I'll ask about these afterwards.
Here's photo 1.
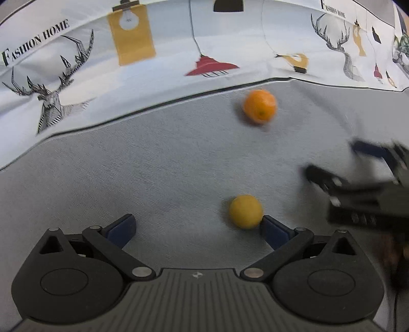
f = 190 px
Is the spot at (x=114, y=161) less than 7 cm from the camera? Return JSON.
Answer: {"answer": false}
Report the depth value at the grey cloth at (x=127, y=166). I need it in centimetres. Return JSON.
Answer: {"answer_cm": 16.4}
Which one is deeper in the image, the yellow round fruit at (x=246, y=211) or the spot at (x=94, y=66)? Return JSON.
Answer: {"answer": "spot at (x=94, y=66)"}
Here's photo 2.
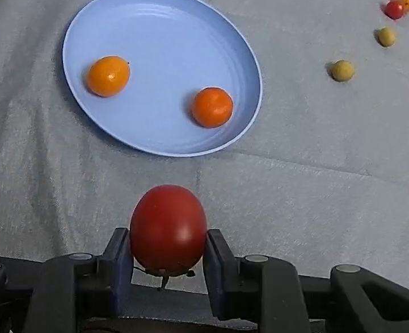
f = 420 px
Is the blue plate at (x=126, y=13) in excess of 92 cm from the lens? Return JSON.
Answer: {"answer": false}
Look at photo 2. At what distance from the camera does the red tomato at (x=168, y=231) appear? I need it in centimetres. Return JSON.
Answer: {"answer_cm": 13.3}
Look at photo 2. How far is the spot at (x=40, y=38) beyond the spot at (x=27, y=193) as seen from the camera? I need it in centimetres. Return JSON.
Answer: {"answer_cm": 5.0}
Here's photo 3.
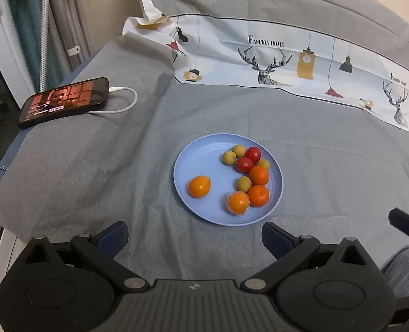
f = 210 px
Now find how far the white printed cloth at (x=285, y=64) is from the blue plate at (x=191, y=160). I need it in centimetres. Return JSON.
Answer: {"answer_cm": 49.4}
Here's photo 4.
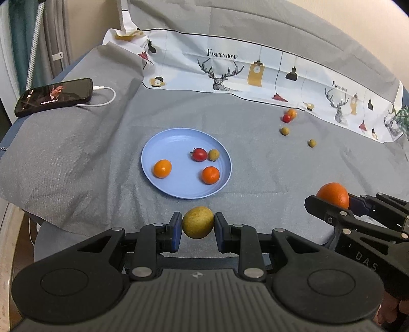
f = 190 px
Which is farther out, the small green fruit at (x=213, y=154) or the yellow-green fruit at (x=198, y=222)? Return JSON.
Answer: {"answer": "small green fruit"}
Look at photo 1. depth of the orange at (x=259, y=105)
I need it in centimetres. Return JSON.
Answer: {"answer_cm": 17.6}
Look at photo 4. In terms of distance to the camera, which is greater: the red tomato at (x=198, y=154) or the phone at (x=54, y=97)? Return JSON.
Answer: {"answer": "red tomato"}
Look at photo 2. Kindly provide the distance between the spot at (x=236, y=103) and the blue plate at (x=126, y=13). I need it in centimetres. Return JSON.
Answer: {"answer_cm": 14.4}
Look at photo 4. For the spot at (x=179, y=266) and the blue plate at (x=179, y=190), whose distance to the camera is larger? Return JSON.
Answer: {"answer": "blue plate at (x=179, y=190)"}
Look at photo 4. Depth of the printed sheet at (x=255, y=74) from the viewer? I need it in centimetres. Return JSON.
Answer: {"answer_cm": 67.1}
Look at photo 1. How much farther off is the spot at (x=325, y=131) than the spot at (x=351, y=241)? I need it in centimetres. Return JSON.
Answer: {"answer_cm": 12.3}
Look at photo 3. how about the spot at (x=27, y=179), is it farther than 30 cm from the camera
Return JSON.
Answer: {"answer": false}
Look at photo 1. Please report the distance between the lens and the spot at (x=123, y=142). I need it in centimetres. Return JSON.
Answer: {"answer_cm": 17.7}
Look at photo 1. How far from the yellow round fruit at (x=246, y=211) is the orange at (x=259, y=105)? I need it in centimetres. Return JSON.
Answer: {"answer_cm": 10.6}
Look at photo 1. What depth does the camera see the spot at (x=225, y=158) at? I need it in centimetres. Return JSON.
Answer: {"answer_cm": 17.1}
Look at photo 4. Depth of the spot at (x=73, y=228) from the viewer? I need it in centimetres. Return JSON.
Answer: {"answer_cm": 22.3}
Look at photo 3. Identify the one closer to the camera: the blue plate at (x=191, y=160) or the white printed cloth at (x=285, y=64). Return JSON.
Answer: {"answer": "blue plate"}
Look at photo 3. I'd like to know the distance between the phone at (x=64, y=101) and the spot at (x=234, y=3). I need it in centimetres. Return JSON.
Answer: {"answer_cm": 54.0}
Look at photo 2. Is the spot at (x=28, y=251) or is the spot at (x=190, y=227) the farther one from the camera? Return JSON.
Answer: {"answer": "spot at (x=28, y=251)"}
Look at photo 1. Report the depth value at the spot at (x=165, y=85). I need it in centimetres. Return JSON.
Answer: {"answer_cm": 21.9}
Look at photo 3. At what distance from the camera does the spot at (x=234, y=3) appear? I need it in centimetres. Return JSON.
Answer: {"answer_cm": 46.9}
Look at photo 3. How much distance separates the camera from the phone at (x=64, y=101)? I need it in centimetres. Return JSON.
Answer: {"answer_cm": 24.2}
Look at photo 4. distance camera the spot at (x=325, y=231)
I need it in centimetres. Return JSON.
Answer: {"answer_cm": 36.0}
